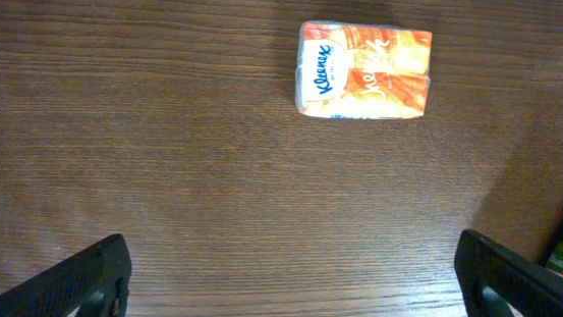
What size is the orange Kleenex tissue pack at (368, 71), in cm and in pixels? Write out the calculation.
Physical span: about 7.6 cm
Edge pixels: (298, 68), (428, 74)
Apparent span = sqrt((428 - 298)^2 + (74 - 68)^2) = 130 px
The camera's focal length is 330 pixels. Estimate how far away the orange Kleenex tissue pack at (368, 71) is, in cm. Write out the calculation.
Depth = focal length * physical span / apparent span = 330 * 7.6 / 130 = 19.3 cm
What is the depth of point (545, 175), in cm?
23.0
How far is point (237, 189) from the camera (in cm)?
21.5
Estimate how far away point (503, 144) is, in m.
0.225
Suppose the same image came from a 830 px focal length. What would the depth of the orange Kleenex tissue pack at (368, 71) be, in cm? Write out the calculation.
Depth = focal length * physical span / apparent span = 830 * 7.6 / 130 = 48.5 cm
